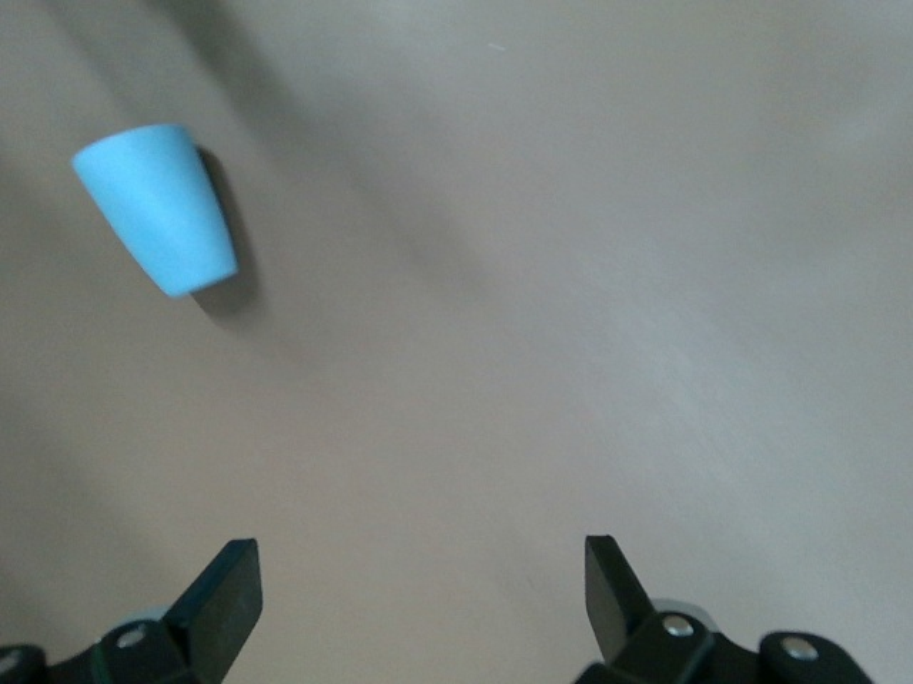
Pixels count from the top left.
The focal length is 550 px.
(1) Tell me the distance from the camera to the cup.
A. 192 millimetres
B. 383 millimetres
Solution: B
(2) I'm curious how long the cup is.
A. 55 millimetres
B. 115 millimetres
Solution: B
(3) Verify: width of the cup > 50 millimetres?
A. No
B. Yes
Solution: B
